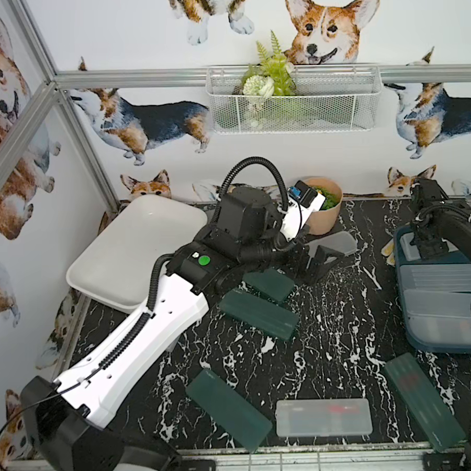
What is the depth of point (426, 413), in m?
0.823
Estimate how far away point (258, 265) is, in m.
0.596
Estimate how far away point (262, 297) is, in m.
1.015
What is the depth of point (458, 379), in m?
0.880
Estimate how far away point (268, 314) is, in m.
0.980
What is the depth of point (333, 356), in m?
0.919
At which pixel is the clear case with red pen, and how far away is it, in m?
(341, 417), 0.824 m
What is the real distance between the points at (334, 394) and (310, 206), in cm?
47.4
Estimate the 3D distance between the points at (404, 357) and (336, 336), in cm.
16.1
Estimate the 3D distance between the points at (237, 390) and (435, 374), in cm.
44.8
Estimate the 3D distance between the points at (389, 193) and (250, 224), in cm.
84.0
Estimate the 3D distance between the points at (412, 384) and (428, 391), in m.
0.037
